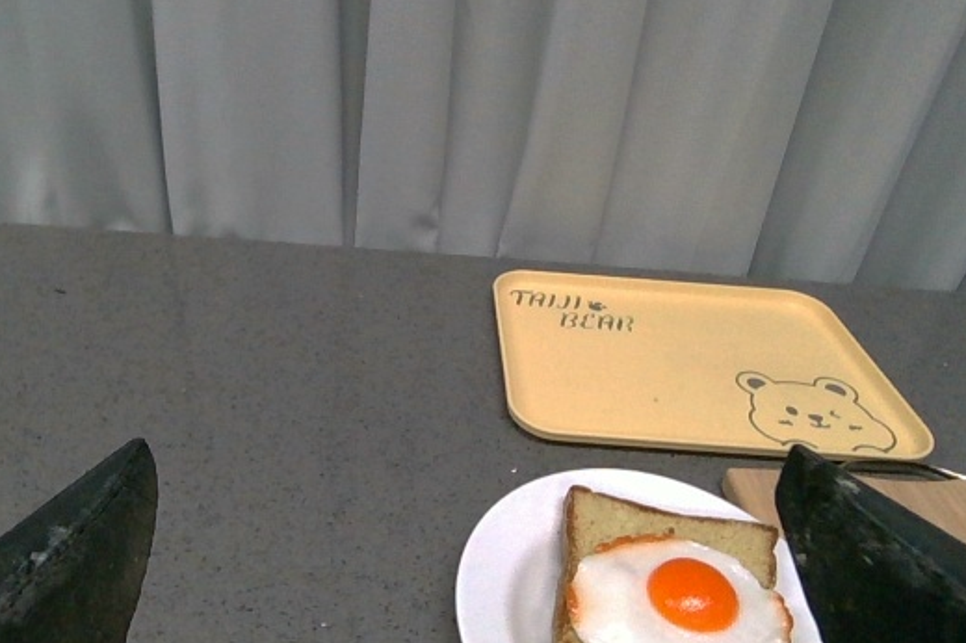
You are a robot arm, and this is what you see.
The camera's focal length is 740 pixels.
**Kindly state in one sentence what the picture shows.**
The picture shows a robotic gripper's view of a speckled grey surface bearing a yellow bear-themed tray and a white plate with a fried egg on bread, in front of a grey curtain.

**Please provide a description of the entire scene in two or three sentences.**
A white plate holding a slice of bread topped with a fried egg rests on a dark grey, speckled surface, with a yellow tray decorated with a bear drawing behind it. A light brown, wood-coloured object is partly visible at the right, and a grey curtain hangs across the background. Two dark gripper fingers extend into the view from the lower left and lower right.

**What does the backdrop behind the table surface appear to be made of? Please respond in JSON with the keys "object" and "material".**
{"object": "curtain", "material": "fabric"}

**what's the side-to-side gap from the fingers to the plate at 517,617**
Right: 5.3 centimeters

**How far is the plate at 517,617 from where the picture was taken?**
Approx. 37.7 centimeters

